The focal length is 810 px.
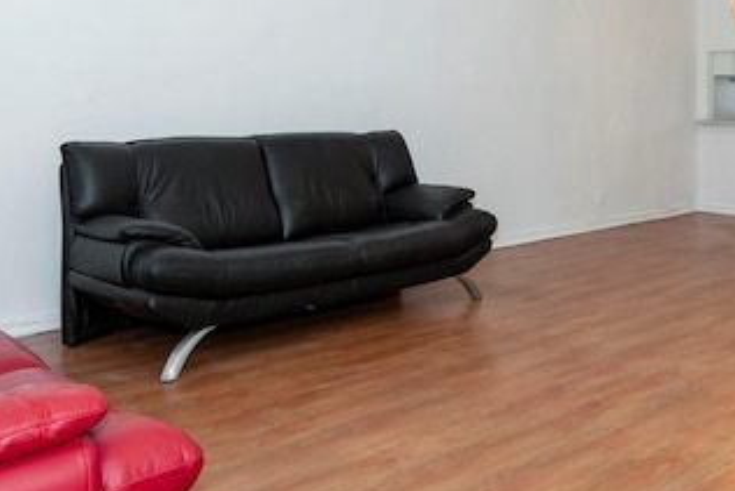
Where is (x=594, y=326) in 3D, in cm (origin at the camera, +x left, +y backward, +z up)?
(-109, -394, -38)

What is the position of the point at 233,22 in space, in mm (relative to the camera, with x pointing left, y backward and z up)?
(742, -4370, 1242)

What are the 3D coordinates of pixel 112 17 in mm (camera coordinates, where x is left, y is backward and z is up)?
(1270, -3925, 1139)

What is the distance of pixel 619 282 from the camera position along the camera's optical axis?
487 cm

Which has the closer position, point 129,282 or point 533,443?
point 533,443

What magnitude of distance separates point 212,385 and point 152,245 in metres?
0.59

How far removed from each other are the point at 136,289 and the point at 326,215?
1316mm

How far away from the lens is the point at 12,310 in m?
3.84

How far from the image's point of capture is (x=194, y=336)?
10.7ft

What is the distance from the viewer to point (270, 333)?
385cm

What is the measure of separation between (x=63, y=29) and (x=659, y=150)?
5528 millimetres

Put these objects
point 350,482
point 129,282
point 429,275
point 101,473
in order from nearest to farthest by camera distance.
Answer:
point 101,473, point 350,482, point 129,282, point 429,275

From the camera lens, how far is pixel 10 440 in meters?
1.30

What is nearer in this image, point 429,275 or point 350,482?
point 350,482

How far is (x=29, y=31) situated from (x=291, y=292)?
175 centimetres

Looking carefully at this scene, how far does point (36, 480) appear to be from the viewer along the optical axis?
133cm

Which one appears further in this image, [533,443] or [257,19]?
[257,19]

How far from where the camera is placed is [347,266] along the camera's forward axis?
3546mm

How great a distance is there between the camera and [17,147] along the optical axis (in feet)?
12.3

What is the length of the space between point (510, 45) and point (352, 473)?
14.0 feet

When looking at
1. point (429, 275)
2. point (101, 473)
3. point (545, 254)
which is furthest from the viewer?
point (545, 254)

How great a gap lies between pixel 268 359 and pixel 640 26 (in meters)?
5.18

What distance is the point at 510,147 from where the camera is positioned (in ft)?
19.8
